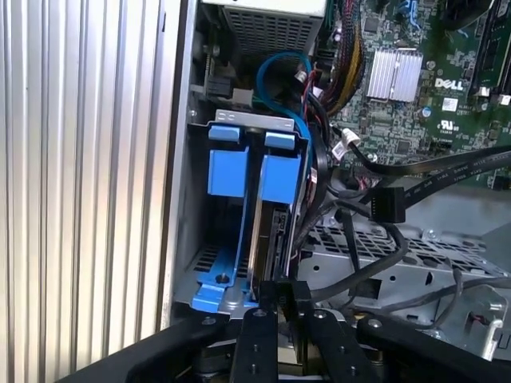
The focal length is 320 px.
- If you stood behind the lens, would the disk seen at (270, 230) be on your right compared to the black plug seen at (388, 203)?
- No.
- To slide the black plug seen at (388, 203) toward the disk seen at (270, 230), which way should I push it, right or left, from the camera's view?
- Left.
